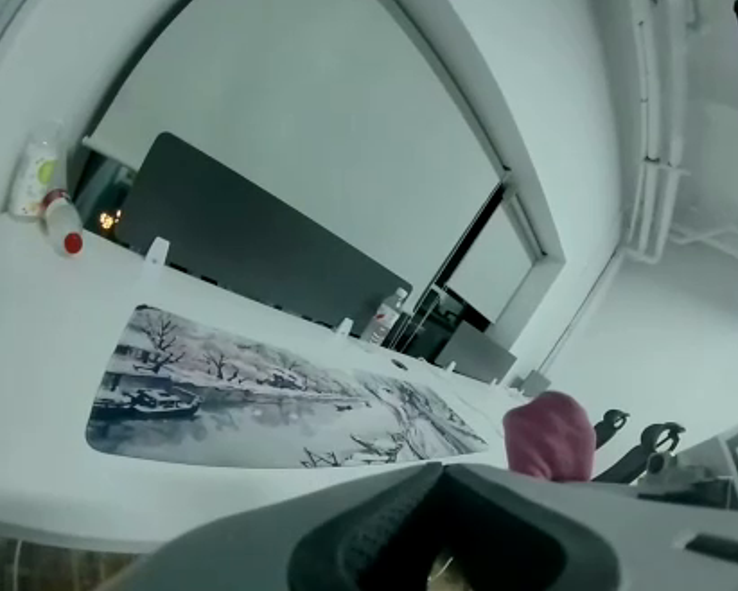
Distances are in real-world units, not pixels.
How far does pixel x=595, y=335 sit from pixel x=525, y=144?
The real-world distance between pixel x=525, y=144 and pixel x=595, y=335 is approximately 227.5 cm.
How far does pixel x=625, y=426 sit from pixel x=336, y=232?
The real-world distance between pixel x=336, y=232 and pixel x=625, y=426 is approximately 291.9 cm.
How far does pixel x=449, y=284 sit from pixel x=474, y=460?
The real-world distance between pixel x=474, y=460 and pixel x=449, y=284 is approximately 101.3 cm.
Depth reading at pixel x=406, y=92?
In this image, the depth of pixel x=406, y=92 is roughly 83.8 cm.
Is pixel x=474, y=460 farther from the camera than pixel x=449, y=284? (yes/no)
No
